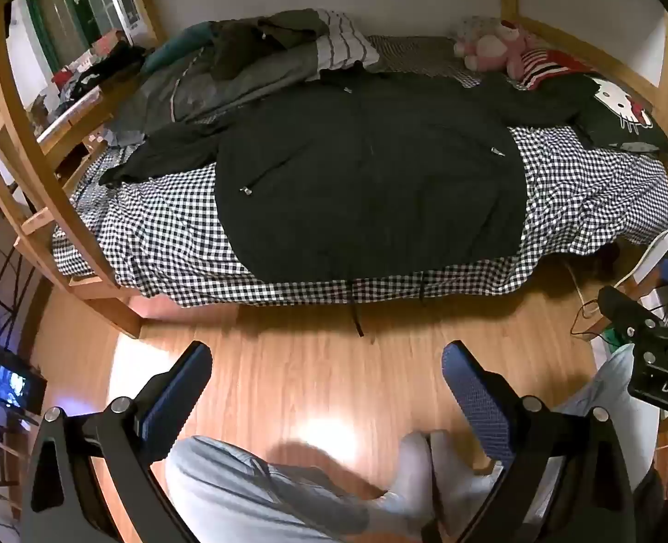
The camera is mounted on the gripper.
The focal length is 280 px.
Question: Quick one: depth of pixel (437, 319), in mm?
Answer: The camera is 758 millimetres from pixel (437, 319).

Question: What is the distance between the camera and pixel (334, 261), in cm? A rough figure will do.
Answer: The camera is 42 centimetres from pixel (334, 261).

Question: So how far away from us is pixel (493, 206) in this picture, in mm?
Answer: Around 384 millimetres.

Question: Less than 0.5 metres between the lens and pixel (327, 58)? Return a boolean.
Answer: false

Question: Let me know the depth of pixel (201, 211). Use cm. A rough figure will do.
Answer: It's roughly 47 centimetres from the lens.

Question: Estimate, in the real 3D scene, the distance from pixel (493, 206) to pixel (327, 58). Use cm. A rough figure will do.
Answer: Straight line: 65 centimetres.

